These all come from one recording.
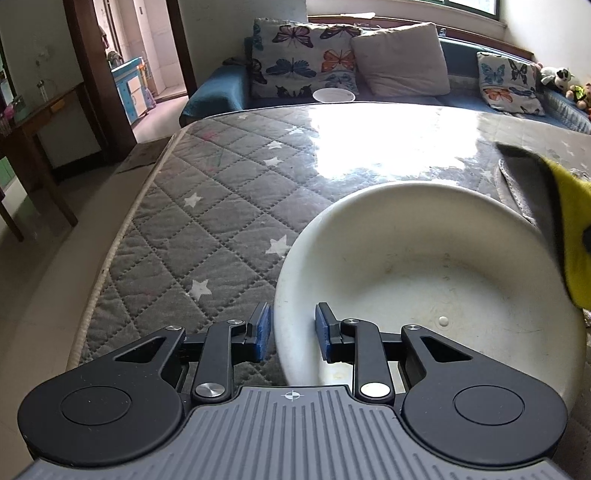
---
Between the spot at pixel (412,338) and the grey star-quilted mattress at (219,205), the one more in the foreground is the spot at pixel (412,338).
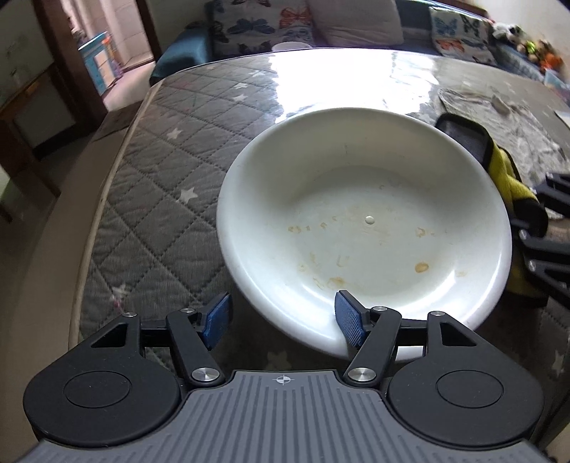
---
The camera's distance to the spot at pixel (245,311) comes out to 0.18 metres.
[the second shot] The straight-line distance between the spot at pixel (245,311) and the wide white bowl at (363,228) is 0.11 metres.
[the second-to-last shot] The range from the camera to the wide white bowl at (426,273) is 0.20 metres.
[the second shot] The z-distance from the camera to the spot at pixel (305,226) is 0.21 metres.
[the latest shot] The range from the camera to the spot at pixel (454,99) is 0.32 metres.
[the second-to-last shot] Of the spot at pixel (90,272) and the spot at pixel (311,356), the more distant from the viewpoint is the spot at pixel (90,272).
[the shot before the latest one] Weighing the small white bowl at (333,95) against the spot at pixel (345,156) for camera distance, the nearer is the spot at pixel (345,156).
